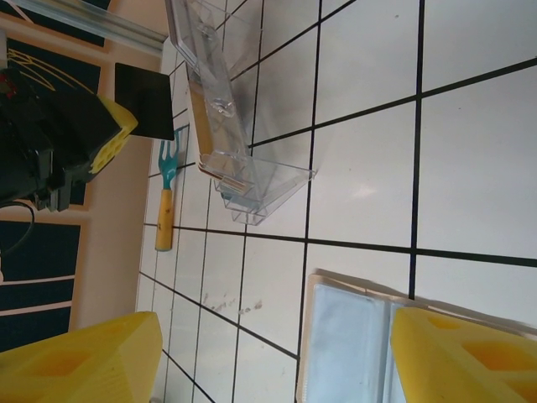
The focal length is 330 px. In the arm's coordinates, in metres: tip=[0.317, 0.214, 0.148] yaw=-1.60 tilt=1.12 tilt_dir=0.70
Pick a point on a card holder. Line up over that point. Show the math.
Card holder: pixel (348, 353)
Going straight down, the gripper lands at: (488, 309)
Gap right in the picture ≈ -0.091 m
Gap up in the picture ≈ -0.031 m
Picture right, in the arm's axes = (cos(yaw), sin(yaw)) = (cos(-1.60), sin(-1.60)) = (-0.029, -1.000)
Picture up, in the arm's axes = (-sin(yaw), cos(yaw)) = (1.000, -0.029)
Move = gap right × picture right + gap up × picture up = -0.091 × (-0.029, -1.000) + (-0.031) × (1.000, -0.029) = (-0.028, 0.092) m
Goal = tip + move = (0.317, 0.214) + (-0.028, 0.092) = (0.289, 0.306) m
Length of the move = √((-0.028)² + 0.092²) = 0.096 m
Lined up already (within 0.02 m)? 0.096 ≥ 0.02, so no
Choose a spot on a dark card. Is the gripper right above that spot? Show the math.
Dark card: pixel (144, 101)
Going straight down, the gripper lands at: (488, 309)
Gap right in the picture ≈ -0.213 m
Gap up in the picture ≈ 0.190 m
Picture right, in the arm's axes = (cos(yaw), sin(yaw)) = (cos(-1.60), sin(-1.60)) = (-0.029, -1.000)
Picture up, in the arm's axes = (-sin(yaw), cos(yaw)) = (1.000, -0.029)
Move = gap right × picture right + gap up × picture up = -0.213 × (-0.029, -1.000) + 0.190 × (1.000, -0.029) = (0.196, 0.207) m
Goal = tip + move = (0.317, 0.214) + (0.196, 0.207) = (0.513, 0.421) m
Length of the move = √(0.196² + 0.207²) = 0.285 m
Lined up (within 0.02 m)? 0.285 ≥ 0.02, so no
